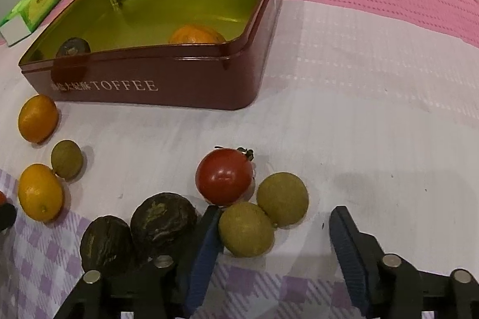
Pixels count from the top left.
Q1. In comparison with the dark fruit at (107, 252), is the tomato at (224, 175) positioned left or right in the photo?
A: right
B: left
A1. A: right

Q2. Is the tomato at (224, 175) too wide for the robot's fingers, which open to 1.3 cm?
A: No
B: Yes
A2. B: Yes

